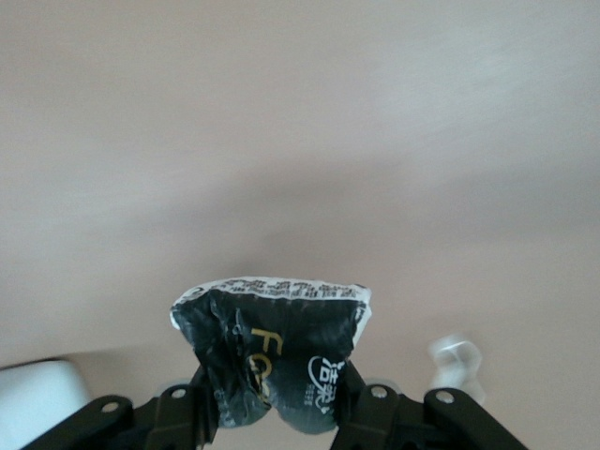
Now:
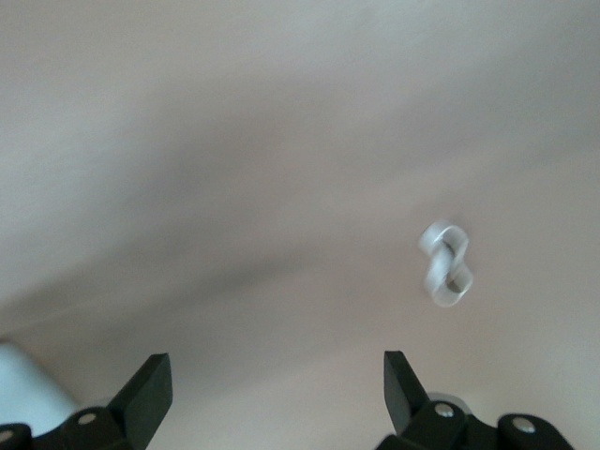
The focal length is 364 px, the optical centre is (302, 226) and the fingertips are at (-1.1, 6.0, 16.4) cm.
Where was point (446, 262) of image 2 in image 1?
[459, 373]
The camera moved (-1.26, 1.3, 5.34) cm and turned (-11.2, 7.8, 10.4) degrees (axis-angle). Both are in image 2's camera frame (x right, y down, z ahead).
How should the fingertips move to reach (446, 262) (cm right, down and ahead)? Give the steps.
Same point in image 1: (459, 373)
Lens distortion: small
Corrected for the turn = (459, 373) rotated by (11.2, -7.8, -10.4) degrees = (413, 268)
Parallax in x = 413 - 446 = -33 px
Pixels from centre = 413 - 302 = 111 px
Depth = (focal length · move right - pixels from centre · move ahead) / parallax = (364 · (-1.26) - 111 · 5.34) / (-33) = (-458.64 - 592.74) / (-33) = -1051.38 / (-33) = 31.9 cm
Right of the camera = (x - centre x) · depth / focal length = (446 - 302) · 31.9 / 364 = 12.6 cm
Down from the camera = (y - centre y) · depth / focal length = (262 - 226) · 31.9 / 364 = 3.2 cm
Offset = (right, down, depth) - fingertips = (12.6, 3.2, 31.9) - (-1.1, 6.0, 16.4) = (13.7, -2.8, 15.5) cm
Between the fingers? no
